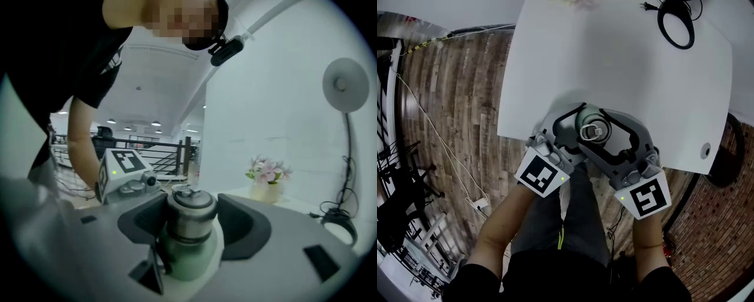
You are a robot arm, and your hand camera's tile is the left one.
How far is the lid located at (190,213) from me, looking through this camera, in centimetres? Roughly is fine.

8 centimetres

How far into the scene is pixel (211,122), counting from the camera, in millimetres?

1158 millimetres

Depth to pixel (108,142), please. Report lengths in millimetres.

1131 millimetres

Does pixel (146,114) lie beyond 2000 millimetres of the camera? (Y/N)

Y

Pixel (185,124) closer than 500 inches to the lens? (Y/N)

Y

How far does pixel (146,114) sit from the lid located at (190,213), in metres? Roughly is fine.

5.51 metres

